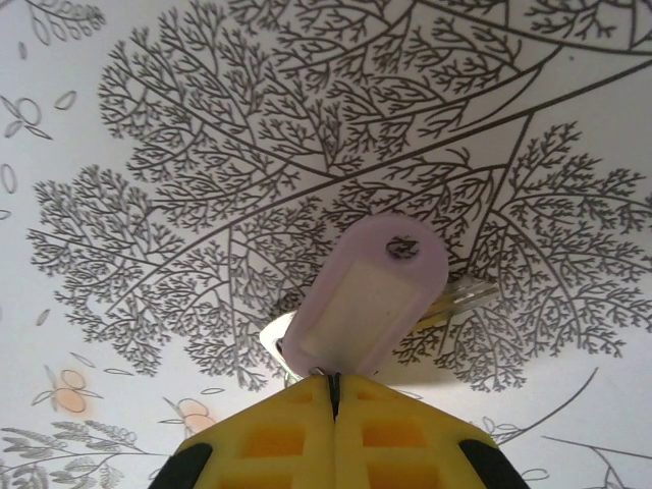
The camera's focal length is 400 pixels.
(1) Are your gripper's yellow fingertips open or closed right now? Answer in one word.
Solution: Closed
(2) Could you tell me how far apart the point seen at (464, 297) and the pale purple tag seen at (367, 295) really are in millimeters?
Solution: Roughly 20 millimetres.
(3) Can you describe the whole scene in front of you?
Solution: My yellow gripper fingers are at the bottom of the view, right by a pale purple plastic tag with a hole at one end. Some metallic and yellowish pieces show from beneath the tag. It is all over a white surface printed with dark branching plants and a few orange berries.
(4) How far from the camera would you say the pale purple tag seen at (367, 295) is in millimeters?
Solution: 83 millimetres or so.
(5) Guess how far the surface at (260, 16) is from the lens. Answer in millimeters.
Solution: 68 millimetres, roughly.
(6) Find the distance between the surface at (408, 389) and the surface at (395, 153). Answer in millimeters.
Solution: Straight line: 56 millimetres.
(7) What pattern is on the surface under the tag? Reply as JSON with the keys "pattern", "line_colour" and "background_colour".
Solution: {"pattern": "branching plants with small leaves and berries", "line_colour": "dark grey", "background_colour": "white"}
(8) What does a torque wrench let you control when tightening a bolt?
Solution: How much torque is applied
